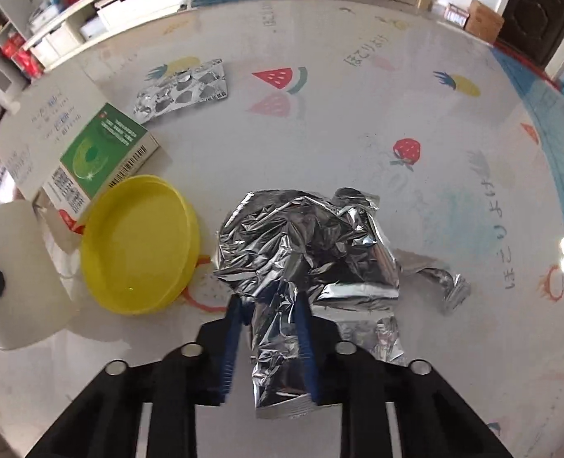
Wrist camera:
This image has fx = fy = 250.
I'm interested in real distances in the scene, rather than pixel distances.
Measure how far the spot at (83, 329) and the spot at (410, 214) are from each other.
24.1cm
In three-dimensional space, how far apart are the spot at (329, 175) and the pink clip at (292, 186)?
not in this picture
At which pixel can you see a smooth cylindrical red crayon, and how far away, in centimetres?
not in this picture
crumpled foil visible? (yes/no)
yes
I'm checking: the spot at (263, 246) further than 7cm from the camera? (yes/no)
yes
